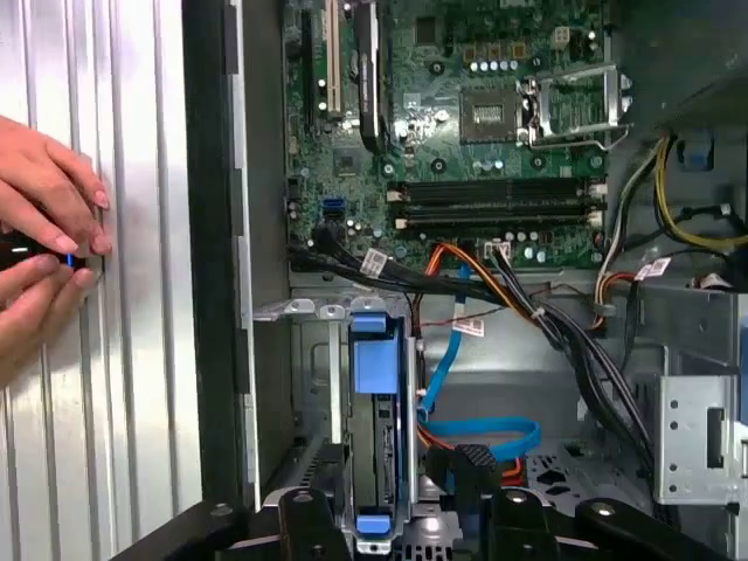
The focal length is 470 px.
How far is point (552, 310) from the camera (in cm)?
32.2
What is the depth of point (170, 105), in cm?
40.2
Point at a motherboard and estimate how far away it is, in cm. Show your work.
Pixel: (445, 117)
Endpoints: (286, 134), (609, 134)
Apparent size = 609 - 286 = 323 px
Actual size ≈ 25.6 cm
Distance from the camera = focal length · actual size / apparent size = 470 · 25.6 / 323 = 37.3 cm
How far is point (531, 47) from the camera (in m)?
0.367
